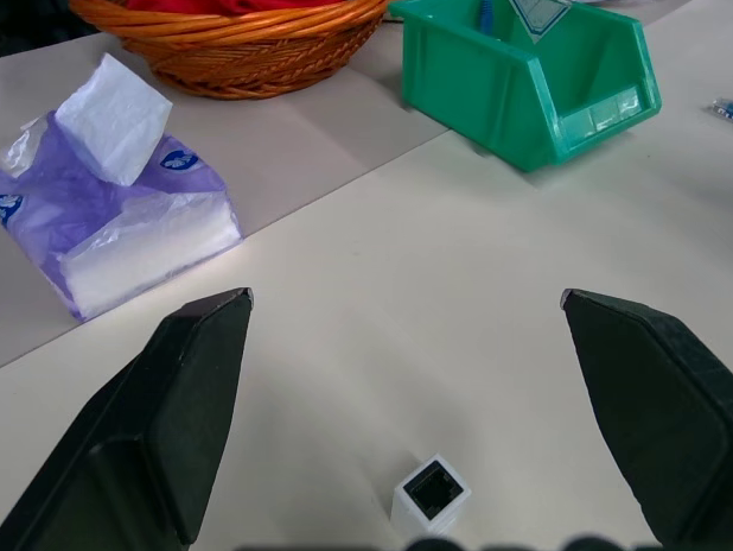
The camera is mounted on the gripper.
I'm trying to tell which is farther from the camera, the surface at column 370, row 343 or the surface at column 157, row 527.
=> The surface at column 370, row 343
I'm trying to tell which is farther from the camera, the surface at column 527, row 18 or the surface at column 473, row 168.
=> The surface at column 527, row 18
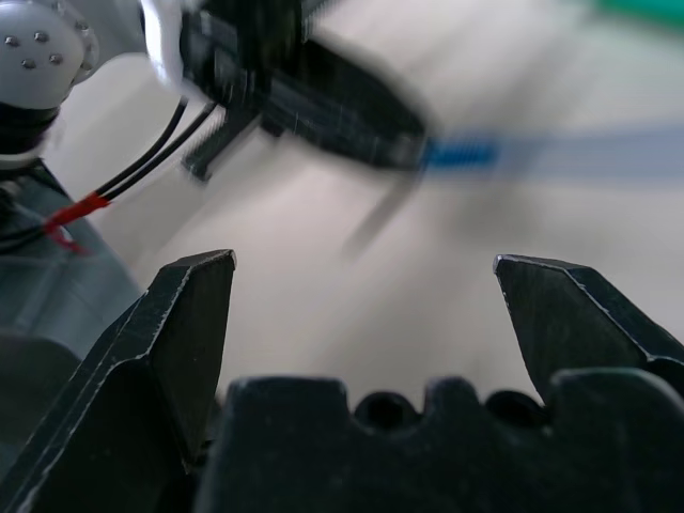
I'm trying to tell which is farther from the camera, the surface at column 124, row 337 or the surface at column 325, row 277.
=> The surface at column 325, row 277
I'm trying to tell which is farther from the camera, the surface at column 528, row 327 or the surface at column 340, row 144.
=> The surface at column 340, row 144
